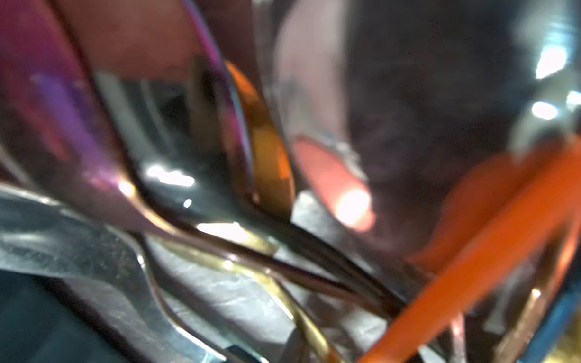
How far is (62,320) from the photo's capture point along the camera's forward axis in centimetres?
12.2

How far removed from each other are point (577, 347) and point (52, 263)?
0.434 feet

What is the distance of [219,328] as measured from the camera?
0.12 meters

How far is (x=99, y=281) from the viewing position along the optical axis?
0.381 ft

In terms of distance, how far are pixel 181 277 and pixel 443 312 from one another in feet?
0.25

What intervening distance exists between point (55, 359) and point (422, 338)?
4.48 inches

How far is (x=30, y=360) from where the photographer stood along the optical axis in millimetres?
112

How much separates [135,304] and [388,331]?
82 mm

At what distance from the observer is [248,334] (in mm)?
113

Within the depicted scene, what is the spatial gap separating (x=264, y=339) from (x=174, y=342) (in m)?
0.03

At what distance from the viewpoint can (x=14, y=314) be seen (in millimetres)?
111

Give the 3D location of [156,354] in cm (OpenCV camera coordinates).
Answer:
(-5.0, 6.2, 14.0)

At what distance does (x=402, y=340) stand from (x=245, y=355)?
65 millimetres

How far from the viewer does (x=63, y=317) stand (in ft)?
0.40

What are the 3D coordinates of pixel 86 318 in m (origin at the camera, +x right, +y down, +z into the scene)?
(-0.072, 0.046, 0.134)

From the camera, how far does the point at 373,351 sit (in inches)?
2.93

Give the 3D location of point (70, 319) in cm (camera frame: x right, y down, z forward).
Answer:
(-7.1, 4.2, 12.4)

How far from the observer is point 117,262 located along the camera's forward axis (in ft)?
0.34
